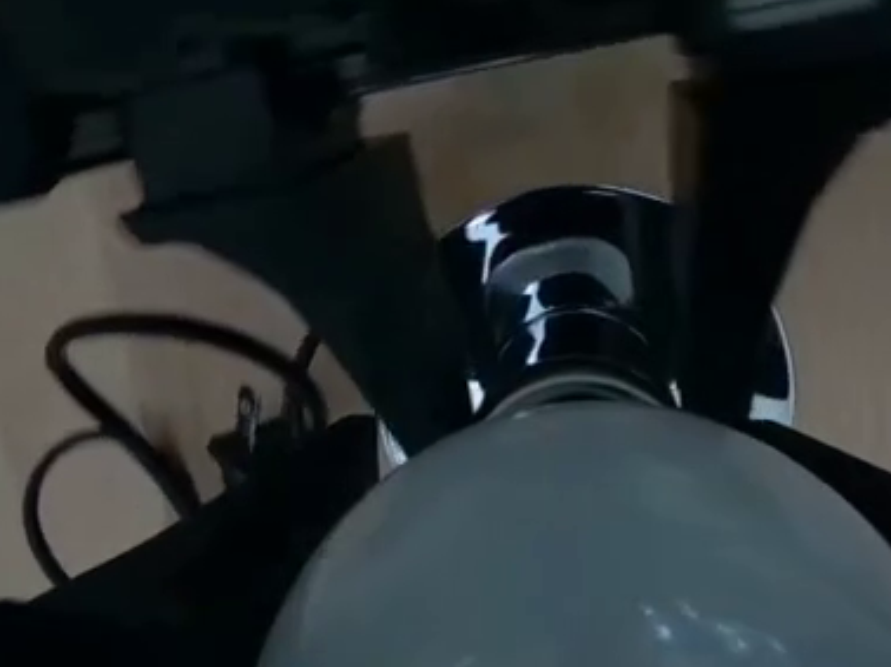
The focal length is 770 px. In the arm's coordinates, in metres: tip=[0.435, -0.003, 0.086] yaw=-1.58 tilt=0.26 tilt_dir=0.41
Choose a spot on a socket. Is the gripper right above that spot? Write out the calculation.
Socket: pixel (573, 305)
Where the gripper would land: (555, 437)
Gap right in the picture ≈ 0.003 m
Gap up in the picture ≈ 0.012 m
Picture right, in the arm's axes = (cos(yaw), sin(yaw)) = (cos(-1.58), sin(-1.58)) = (-0.009, -1.000)
Picture up, in the arm's axes = (-sin(yaw), cos(yaw)) = (1.000, -0.009)
Move = gap right * picture right + gap up * picture up = 0.003 * (-0.009, -1.000) + 0.012 * (1.000, -0.009) = (0.012, -0.003) m
Goal = tip + move = (0.435, -0.003) + (0.012, -0.003) = (0.447, -0.006) m
Length of the move = sqrt(0.012^2 + (-0.003)^2) = 0.012 m
Lined up (within 0.02 m)? 0.012 < 0.02, so yes
